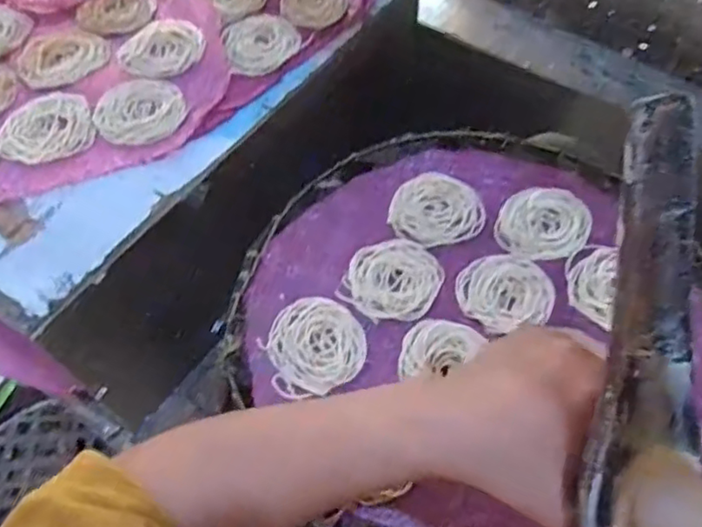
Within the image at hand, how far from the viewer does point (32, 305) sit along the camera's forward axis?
447 mm

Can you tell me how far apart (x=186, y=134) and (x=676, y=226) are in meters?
0.430

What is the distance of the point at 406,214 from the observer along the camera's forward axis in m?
0.522

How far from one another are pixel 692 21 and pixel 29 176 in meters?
0.738

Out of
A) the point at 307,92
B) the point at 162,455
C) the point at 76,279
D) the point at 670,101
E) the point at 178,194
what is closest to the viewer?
the point at 670,101

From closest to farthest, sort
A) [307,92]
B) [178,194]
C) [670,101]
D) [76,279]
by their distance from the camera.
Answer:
[670,101], [76,279], [178,194], [307,92]

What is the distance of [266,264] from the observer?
1.625ft

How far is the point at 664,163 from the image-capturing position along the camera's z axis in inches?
7.52

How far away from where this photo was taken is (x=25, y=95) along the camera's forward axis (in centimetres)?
55.8

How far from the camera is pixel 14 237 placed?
0.481 meters

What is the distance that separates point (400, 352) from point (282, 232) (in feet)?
0.478

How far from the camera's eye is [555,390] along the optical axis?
0.258 meters

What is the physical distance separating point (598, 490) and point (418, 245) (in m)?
0.299

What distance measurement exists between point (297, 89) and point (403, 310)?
0.244 metres

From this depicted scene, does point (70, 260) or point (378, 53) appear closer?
point (70, 260)

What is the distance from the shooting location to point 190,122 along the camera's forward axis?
1.777 feet

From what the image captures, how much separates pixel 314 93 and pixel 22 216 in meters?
0.273

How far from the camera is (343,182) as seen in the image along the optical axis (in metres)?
0.543

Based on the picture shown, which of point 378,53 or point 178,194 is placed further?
point 378,53

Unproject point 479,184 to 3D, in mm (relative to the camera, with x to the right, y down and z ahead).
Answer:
(114, -70, 535)

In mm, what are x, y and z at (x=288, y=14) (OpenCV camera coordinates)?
(-63, -253, 620)

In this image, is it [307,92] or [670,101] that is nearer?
[670,101]

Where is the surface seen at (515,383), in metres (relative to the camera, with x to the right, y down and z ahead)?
(0.074, 0.054, 0.269)
